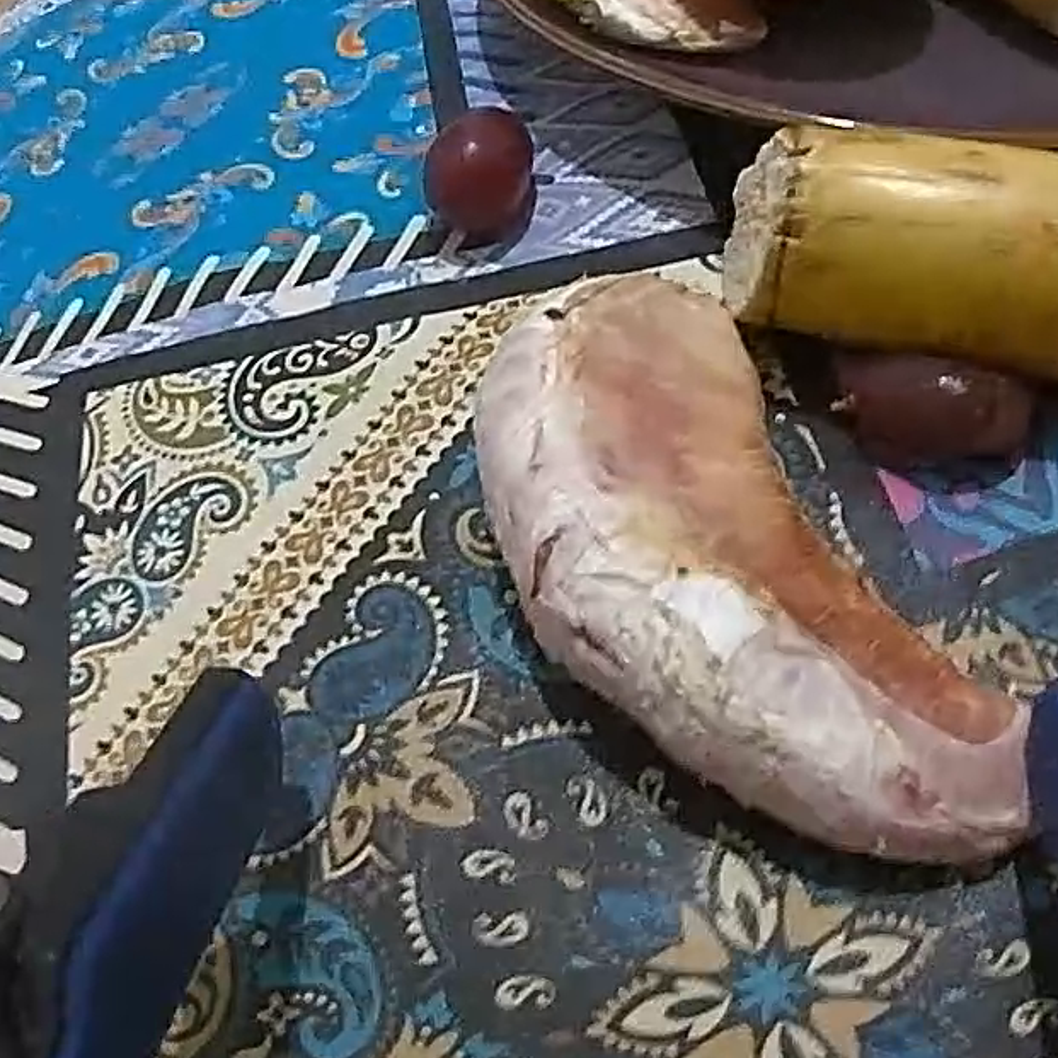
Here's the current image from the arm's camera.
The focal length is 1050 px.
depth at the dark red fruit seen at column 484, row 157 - 17.8 centimetres
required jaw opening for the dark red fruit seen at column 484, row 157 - 1.9 centimetres
